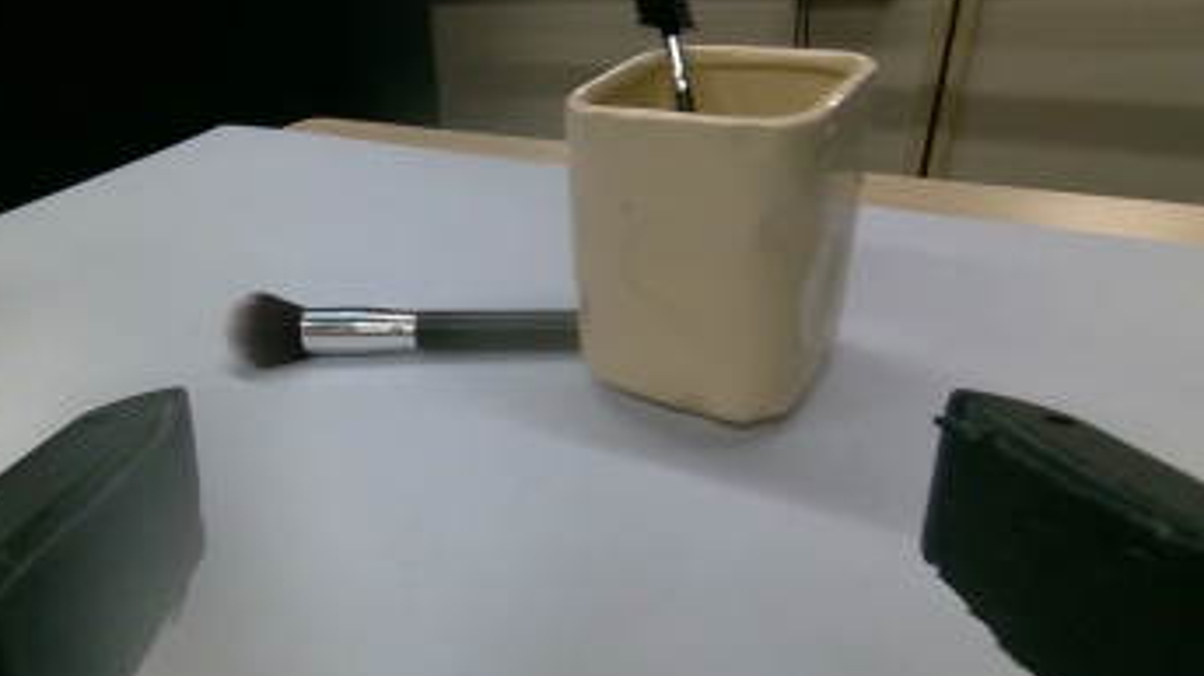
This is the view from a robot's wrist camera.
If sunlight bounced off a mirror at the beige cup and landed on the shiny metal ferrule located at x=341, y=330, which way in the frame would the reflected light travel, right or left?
left
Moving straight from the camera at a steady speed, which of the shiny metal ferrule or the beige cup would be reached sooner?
the beige cup
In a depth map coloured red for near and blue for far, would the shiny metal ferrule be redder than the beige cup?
no
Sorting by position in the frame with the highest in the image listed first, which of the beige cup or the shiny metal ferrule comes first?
the beige cup
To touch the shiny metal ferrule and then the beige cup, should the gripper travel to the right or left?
right
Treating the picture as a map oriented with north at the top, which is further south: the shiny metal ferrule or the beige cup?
the shiny metal ferrule
